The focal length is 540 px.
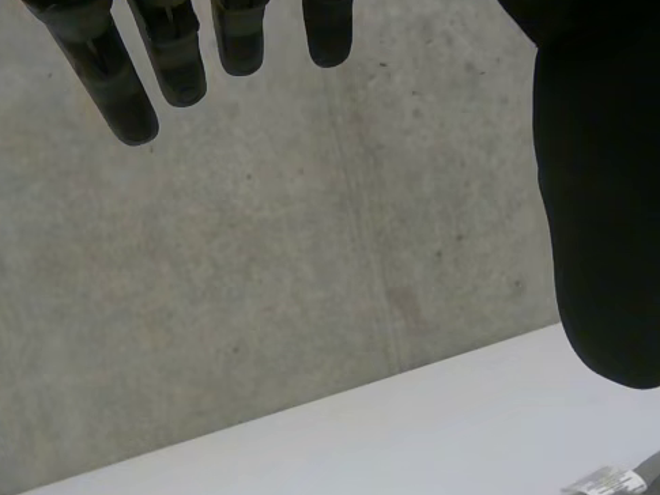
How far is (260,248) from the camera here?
713 mm

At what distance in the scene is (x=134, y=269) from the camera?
0.682 metres

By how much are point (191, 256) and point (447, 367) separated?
0.377 m

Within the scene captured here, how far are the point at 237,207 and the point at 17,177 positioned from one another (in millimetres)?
261

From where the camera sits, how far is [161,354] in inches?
27.27

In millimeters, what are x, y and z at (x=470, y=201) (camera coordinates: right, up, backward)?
(204, 66, -772)

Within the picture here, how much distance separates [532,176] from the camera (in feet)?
2.600

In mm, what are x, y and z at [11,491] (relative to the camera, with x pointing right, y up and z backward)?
(-397, -305, -662)

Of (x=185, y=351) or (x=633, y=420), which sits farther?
(x=185, y=351)

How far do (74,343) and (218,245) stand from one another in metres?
0.216

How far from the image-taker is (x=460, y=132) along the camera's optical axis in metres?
0.764

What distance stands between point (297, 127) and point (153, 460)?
0.464 m

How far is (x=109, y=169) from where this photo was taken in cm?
67.1

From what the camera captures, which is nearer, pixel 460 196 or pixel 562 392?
pixel 562 392

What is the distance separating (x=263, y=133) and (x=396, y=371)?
0.378 metres

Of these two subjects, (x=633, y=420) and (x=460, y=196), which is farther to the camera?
(x=460, y=196)

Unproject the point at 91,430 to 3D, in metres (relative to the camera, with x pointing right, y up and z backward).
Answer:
(-0.304, -0.234, -0.680)

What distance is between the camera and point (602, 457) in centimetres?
43.3

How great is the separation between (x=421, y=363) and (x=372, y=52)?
0.442 metres

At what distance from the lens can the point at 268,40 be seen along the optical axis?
702 mm

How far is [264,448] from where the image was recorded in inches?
24.32
